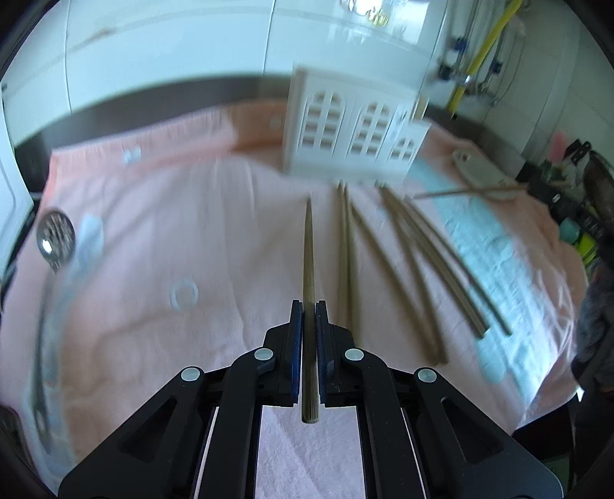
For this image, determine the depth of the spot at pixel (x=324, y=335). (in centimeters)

It's about 8.7 cm away.

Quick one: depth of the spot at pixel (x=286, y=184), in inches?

11.2 in or so.

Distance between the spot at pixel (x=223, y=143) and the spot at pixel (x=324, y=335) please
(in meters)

Roughly 0.305 m in a straight line.

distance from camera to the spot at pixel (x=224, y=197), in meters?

Approximately 0.250 m.

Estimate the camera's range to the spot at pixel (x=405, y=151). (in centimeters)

29.1 cm from the camera.

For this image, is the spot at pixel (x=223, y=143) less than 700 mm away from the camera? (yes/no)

yes

